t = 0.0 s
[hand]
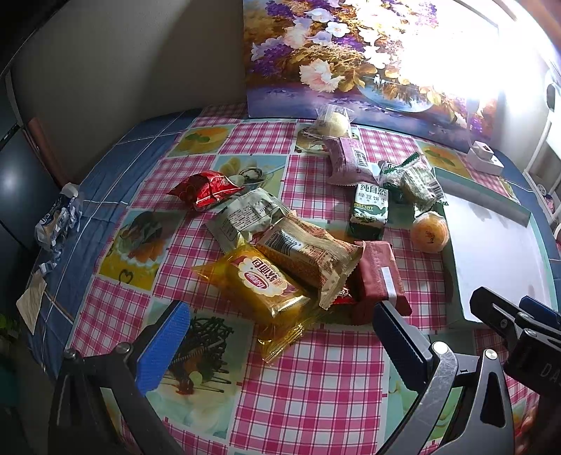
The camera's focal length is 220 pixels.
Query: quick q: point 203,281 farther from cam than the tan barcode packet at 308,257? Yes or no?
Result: Yes
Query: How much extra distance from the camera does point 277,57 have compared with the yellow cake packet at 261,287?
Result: 15.0 cm
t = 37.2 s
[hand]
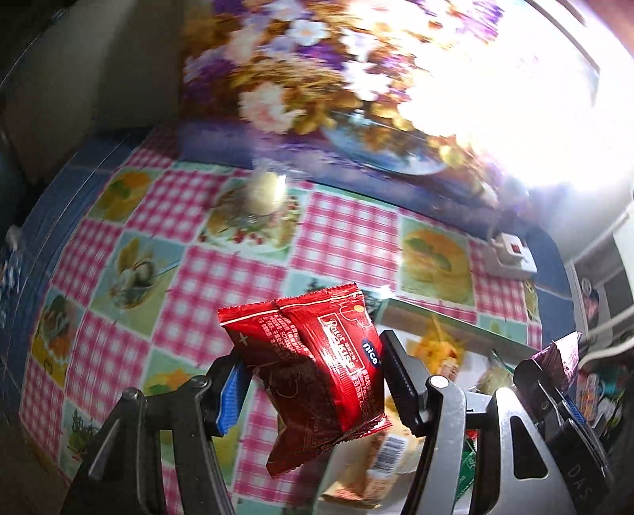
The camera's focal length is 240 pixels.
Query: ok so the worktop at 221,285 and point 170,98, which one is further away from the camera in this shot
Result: Point 170,98
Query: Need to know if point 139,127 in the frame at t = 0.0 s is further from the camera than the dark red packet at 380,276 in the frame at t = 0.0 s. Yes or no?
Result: Yes
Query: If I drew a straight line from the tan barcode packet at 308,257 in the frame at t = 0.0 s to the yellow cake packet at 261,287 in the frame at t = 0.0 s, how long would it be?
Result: 4.4 cm
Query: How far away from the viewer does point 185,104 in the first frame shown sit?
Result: 49.3 cm
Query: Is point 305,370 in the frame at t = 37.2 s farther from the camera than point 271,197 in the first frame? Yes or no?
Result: No
